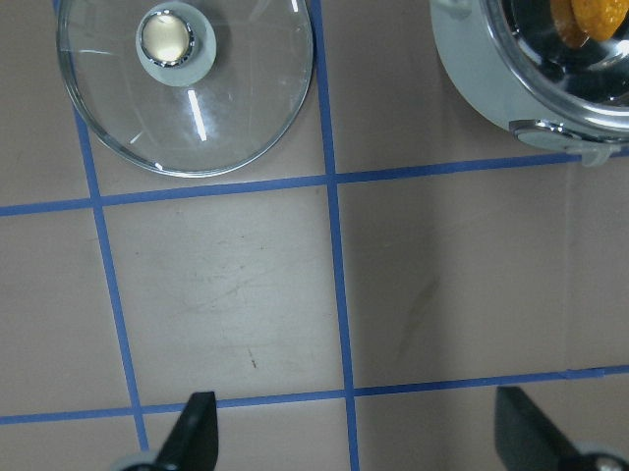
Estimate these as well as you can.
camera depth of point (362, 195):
0.46 meters.
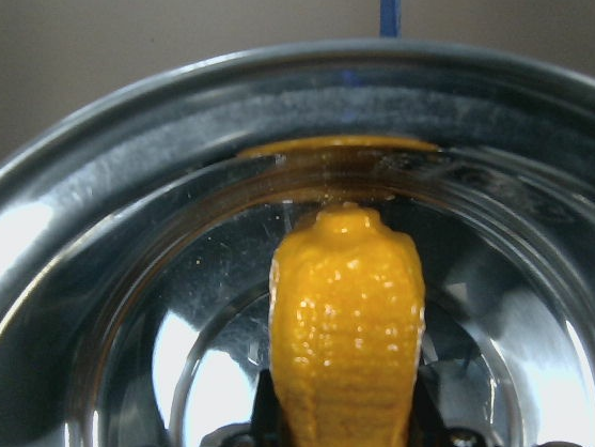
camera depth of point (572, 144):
0.11 meters.
